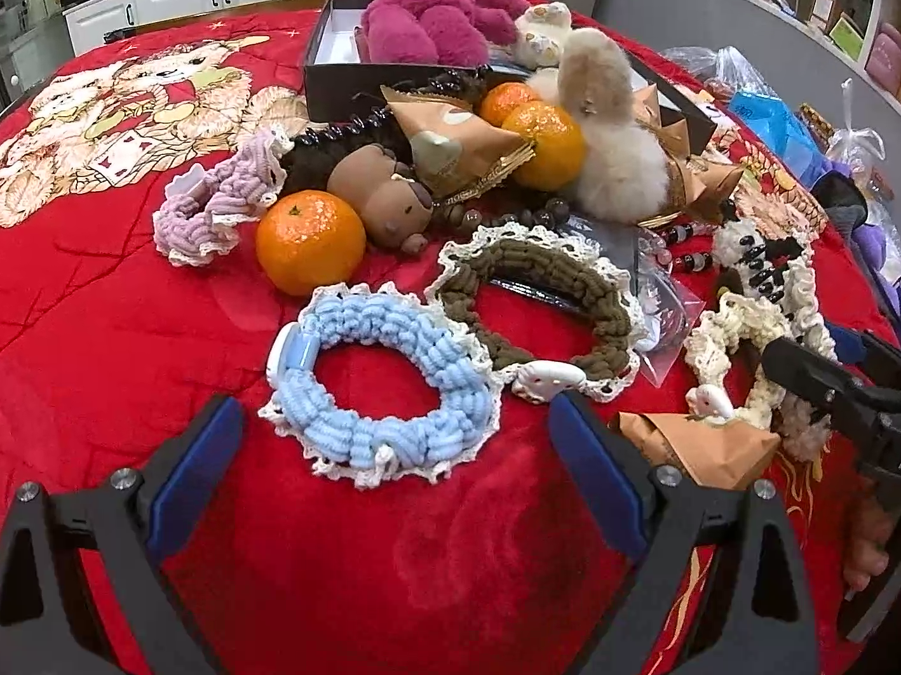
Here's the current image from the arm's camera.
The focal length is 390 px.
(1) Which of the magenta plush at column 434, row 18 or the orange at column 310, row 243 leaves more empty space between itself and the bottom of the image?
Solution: the magenta plush
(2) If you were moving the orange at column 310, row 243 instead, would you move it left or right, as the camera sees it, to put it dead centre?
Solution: right
